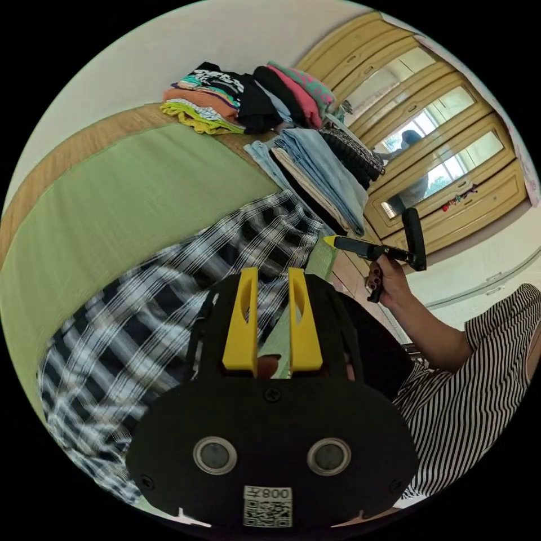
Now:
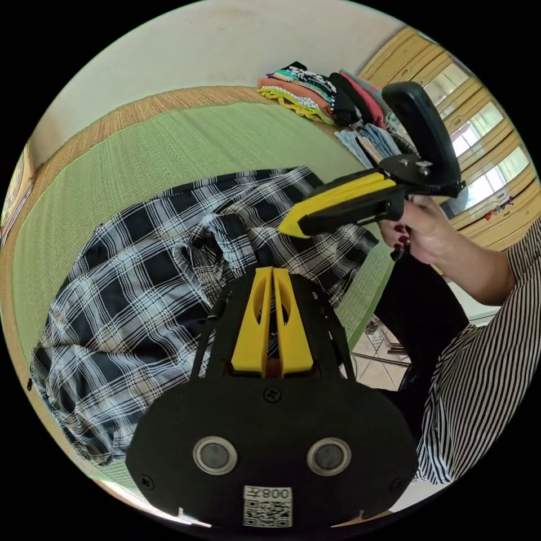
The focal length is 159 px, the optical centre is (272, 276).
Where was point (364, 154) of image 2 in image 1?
[281, 171]
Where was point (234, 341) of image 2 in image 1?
on the gripper
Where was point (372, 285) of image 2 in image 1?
hidden
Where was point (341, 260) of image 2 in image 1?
hidden
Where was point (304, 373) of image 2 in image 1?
on the gripper
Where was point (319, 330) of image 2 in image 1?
on the gripper
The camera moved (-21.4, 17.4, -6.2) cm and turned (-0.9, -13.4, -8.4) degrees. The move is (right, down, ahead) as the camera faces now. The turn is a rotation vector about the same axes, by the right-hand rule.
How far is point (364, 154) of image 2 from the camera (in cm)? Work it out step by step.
In image 1: (281, 171)
Lens distortion: too large to triangulate
Depth by eye: about 46.8 cm
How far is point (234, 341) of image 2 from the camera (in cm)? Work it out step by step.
In image 1: it moves with the camera, so can't triangulate
Depth by eye: about 7.1 cm
